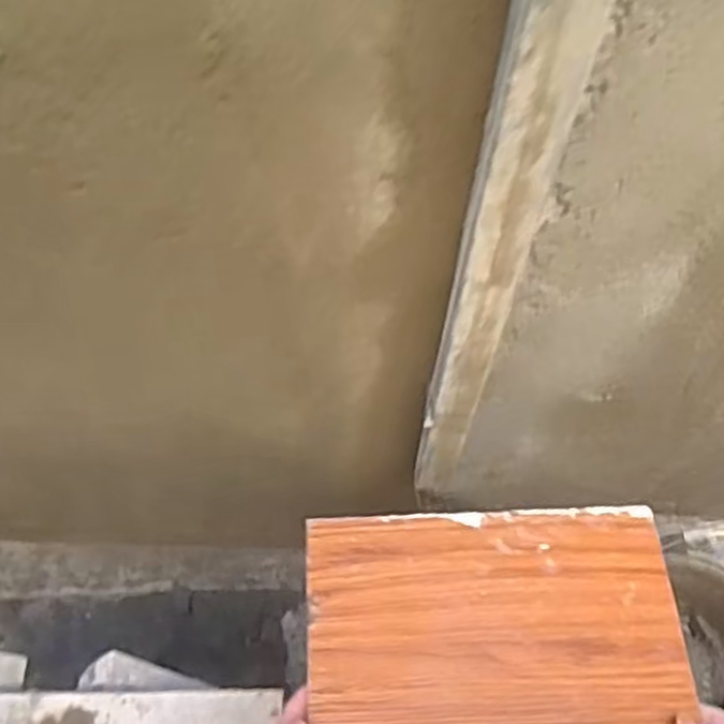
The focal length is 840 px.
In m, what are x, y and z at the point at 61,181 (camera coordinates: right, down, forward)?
(-0.180, -0.107, 0.515)

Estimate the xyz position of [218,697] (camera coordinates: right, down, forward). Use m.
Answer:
(-0.140, 0.327, 0.790)

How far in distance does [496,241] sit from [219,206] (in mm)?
178

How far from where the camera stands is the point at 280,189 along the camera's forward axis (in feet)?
1.73

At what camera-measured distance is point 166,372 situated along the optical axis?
0.79 m

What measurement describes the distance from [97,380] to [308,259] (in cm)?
32.9

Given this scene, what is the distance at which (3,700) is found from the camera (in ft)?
2.58

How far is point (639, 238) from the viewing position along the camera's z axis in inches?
28.07

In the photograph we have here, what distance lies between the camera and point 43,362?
2.550ft

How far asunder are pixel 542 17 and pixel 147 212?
0.29 m

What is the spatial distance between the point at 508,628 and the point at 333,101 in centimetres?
39.2

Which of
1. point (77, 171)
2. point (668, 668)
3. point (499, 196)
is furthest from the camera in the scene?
point (668, 668)

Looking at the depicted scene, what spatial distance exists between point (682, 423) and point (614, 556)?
447 mm

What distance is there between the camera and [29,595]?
1320 mm

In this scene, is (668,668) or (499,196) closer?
(499,196)

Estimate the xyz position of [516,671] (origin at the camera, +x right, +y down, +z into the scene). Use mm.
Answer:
(113, 226, 594)

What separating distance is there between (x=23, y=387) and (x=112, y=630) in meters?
0.67

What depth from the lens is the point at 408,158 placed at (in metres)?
0.50

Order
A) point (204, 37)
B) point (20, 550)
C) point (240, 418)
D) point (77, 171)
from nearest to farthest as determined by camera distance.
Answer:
point (204, 37) → point (77, 171) → point (240, 418) → point (20, 550)

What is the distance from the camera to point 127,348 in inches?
29.45

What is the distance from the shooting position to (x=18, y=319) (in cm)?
69.6

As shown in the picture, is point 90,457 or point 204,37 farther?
point 90,457

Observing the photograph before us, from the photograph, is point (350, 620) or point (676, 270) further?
point (676, 270)
